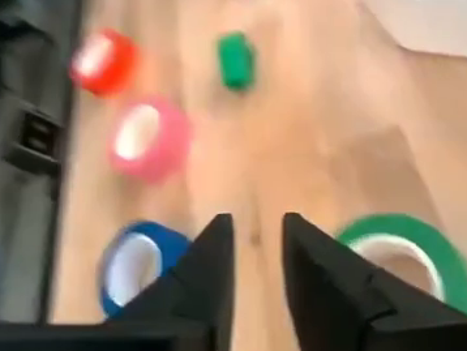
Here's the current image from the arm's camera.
Would a stick that only spans the distance from the camera to the green tape at [380, 226] be long enough to touch the pink tape at [151, 135] from the camera?
Answer:
no
Turn the image a quarter turn counterclockwise. Which of the blue tape roll at [148, 247] or the pink tape at [151, 135] would then be further right?
Answer:
the blue tape roll
Would the blue tape roll at [148, 247] need a longer hook than the green tape at [380, 226] to pull it in to the camera?
Answer:
yes
In a horizontally mirrored copy of this shot, the pink tape at [151, 135] sits on which side of the green tape at [380, 226], right or left?
Answer:
right
Consider two statements: the pink tape at [151, 135] is to the right of the green tape at [380, 226], and the pink tape at [151, 135] is to the left of the green tape at [380, 226]. Which statement fails, the second claim or the first claim?
Answer:
the first claim
If objects were handed over in order from the top of the image to the bottom, which of the blue tape roll at [148, 247] or the pink tape at [151, 135] would be handed over last?
Answer:
the blue tape roll
